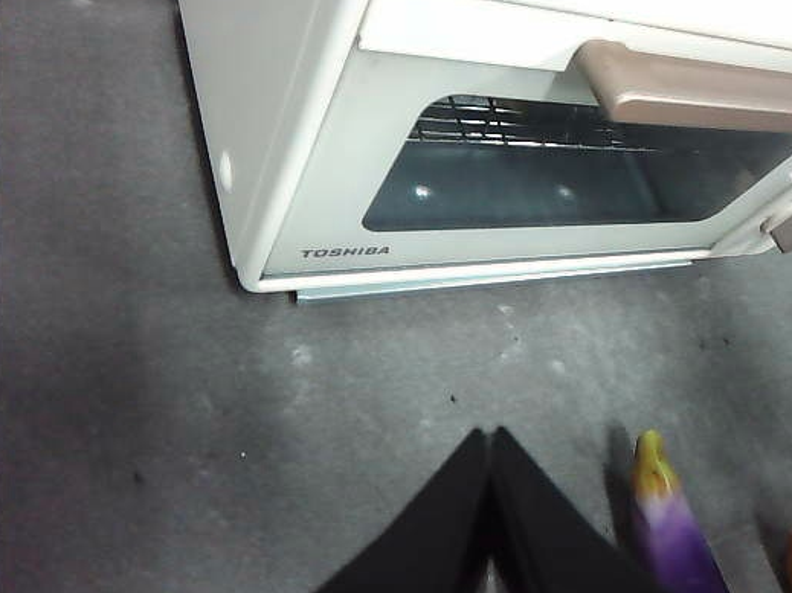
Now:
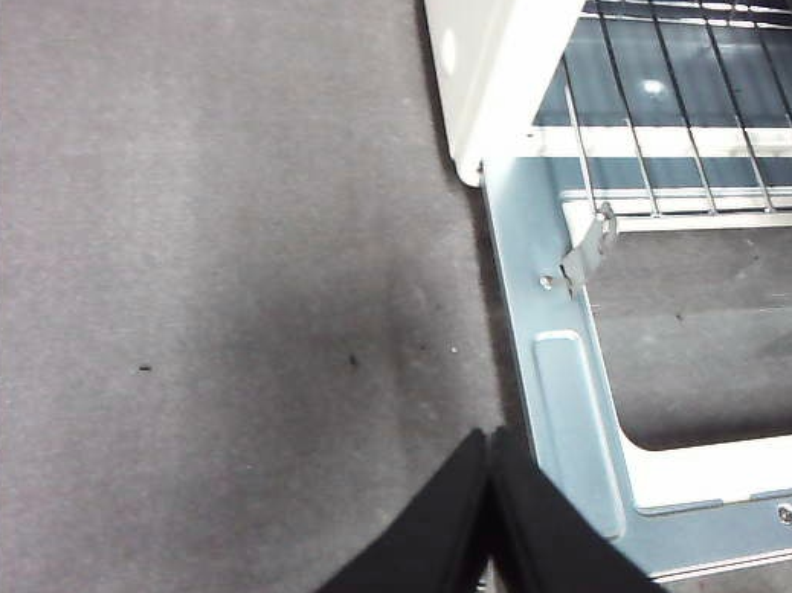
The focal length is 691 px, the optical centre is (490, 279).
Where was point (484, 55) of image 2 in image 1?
[262, 189]
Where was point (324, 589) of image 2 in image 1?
on the gripper
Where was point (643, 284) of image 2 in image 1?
[420, 371]
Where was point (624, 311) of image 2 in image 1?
[405, 398]
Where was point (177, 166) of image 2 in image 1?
out of view
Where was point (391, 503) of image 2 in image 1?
out of view
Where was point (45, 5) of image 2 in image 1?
out of view
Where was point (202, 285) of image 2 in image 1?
out of view
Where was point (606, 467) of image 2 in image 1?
hidden
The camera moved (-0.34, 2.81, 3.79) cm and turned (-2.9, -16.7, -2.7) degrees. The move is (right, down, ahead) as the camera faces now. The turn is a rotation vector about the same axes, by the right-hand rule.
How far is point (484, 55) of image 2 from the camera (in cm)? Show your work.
In image 1: (262, 189)
Lens distortion: small
With the camera's turn undone = (262, 189) rotated by (2.9, 16.7, 2.7) degrees = (475, 153)
Shift in y = 153 − 55 = 98 px
Pixels from centre = 153 − 279 = -126 px
Depth = (focal length × move down − pixels from centre × move ahead) / shift = (691 × 2.81 − (-126) × 3.79) / 98 = (1941.71 − (-477.54)) / 98 = 2419.25 / 98 = 24.7 cm
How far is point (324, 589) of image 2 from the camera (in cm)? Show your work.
In image 1: it moves with the camera, so can't triangulate
Estimated depth ≈ 8.2 cm
